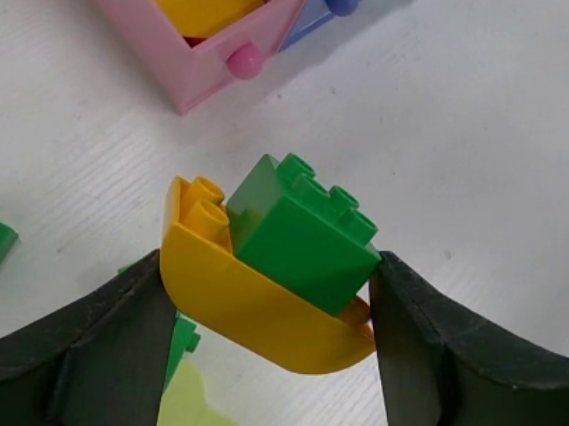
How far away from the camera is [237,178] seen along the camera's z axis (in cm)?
31.3

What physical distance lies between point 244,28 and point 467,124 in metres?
0.180

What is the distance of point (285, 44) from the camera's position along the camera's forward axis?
32.6cm

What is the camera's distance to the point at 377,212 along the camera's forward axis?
0.332 meters

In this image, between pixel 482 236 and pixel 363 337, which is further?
pixel 482 236

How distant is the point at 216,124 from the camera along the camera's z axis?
0.316 m

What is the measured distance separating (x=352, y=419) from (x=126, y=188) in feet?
0.576

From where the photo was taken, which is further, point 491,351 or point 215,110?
point 215,110

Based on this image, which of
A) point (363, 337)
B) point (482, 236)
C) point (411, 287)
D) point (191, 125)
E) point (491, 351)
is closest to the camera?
point (491, 351)

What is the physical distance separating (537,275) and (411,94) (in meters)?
0.143

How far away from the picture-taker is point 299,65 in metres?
0.339

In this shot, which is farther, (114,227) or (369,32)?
(369,32)

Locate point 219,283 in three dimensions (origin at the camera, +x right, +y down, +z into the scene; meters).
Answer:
(-0.015, 0.016, 0.129)

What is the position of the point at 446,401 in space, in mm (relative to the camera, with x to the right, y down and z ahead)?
(22, 25, 74)

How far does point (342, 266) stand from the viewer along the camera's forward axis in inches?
5.16

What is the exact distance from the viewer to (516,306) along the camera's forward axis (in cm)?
34.4

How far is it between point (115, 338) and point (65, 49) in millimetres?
248

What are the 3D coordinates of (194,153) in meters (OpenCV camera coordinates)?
(-0.051, -0.034, 0.309)

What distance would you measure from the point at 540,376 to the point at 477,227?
0.300 metres

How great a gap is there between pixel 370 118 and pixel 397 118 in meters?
0.019

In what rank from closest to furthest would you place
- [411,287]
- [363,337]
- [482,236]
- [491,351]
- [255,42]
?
1. [491,351]
2. [411,287]
3. [363,337]
4. [255,42]
5. [482,236]

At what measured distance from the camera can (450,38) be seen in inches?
14.76

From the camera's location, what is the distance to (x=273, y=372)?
0.295m
